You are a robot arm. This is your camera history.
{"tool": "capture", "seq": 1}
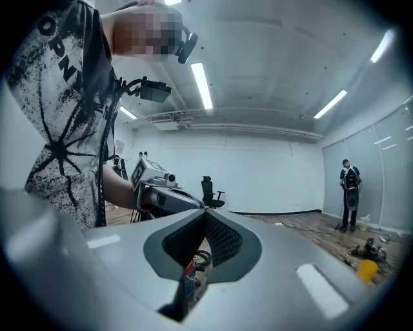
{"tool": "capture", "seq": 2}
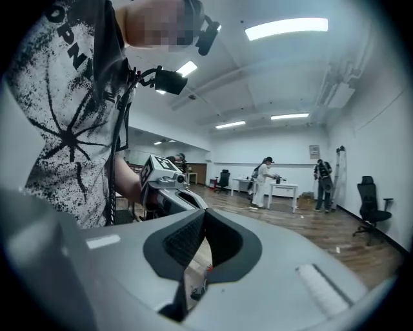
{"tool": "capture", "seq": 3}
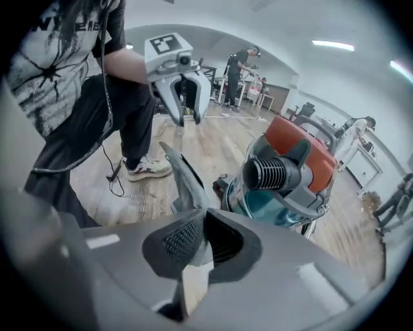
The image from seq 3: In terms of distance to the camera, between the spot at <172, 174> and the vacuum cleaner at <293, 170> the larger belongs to the spot at <172, 174>.
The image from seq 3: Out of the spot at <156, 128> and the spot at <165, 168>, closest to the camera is the spot at <165, 168>.
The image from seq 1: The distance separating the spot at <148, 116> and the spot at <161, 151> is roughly 156 cm.
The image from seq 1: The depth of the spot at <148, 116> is 306 cm.
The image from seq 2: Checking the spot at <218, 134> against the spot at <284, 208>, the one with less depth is the spot at <284, 208>.
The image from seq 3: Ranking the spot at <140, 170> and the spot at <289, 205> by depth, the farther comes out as the spot at <140, 170>.
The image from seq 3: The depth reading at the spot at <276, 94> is 380 cm.
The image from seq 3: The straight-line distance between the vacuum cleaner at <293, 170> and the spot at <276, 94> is 613 cm.
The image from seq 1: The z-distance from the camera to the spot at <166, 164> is 383 cm.
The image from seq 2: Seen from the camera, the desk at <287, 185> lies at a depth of 237 cm.
